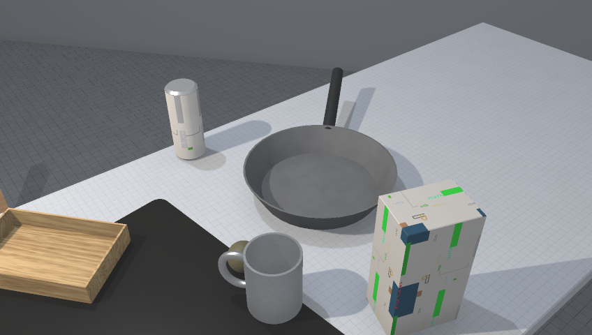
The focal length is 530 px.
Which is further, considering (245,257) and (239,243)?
(239,243)

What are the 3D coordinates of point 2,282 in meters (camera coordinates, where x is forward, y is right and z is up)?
(0.684, -0.378, -0.148)

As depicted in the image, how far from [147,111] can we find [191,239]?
1977 mm

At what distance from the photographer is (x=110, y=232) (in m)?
0.757

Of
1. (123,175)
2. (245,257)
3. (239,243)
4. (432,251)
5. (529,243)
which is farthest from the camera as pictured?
(123,175)

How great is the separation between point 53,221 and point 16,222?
0.065 metres

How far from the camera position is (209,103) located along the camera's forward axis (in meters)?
2.674

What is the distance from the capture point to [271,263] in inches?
26.82

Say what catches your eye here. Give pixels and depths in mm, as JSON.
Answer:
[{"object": "tray", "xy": [58, 253], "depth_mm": 739}, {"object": "mug", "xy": [265, 289], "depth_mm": 611}, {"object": "can", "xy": [186, 118], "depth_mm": 865}, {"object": "box", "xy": [422, 256], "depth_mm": 554}]

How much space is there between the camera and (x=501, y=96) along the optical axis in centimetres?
109.4

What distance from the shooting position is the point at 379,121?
3.338 ft

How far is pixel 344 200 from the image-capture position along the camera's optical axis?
32.56 inches

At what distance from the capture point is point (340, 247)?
2.469 feet

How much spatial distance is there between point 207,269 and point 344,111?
466 millimetres

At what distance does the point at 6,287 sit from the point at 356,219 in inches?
18.86

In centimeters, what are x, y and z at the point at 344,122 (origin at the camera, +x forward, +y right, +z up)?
(101.6, 9.3, 8.6)

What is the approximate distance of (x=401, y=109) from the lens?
1055 mm

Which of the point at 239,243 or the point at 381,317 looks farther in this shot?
the point at 239,243
